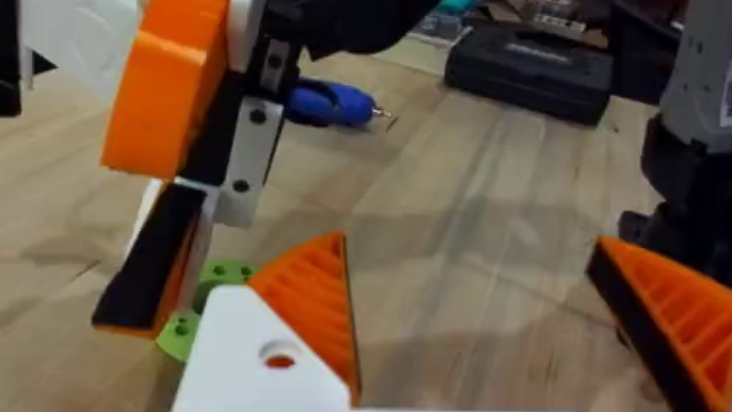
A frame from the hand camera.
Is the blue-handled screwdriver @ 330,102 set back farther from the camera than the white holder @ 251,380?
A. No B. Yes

B

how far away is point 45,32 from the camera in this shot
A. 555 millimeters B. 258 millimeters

B

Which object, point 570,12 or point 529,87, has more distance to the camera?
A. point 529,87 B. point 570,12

B

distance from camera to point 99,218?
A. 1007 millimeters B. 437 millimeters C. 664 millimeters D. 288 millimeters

B

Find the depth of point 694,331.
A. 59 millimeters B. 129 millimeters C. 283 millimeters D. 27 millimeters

B

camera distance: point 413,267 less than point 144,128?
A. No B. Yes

A

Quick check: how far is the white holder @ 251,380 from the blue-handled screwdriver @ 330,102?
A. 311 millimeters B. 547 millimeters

B

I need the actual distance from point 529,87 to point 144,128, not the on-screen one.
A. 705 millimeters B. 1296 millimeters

A

